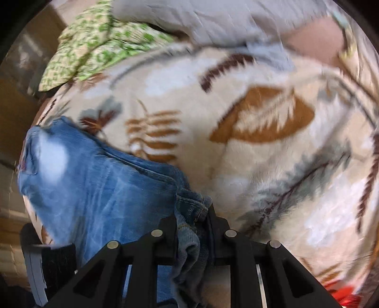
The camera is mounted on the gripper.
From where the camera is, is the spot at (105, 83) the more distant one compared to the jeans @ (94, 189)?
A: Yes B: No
A
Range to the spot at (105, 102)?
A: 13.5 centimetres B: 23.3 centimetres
B
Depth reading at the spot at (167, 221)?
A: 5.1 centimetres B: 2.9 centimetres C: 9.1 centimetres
C
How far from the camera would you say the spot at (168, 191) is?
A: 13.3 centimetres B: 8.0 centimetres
A
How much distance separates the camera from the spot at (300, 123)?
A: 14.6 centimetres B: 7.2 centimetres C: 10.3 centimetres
A
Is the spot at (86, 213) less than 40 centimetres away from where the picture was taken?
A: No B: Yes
B
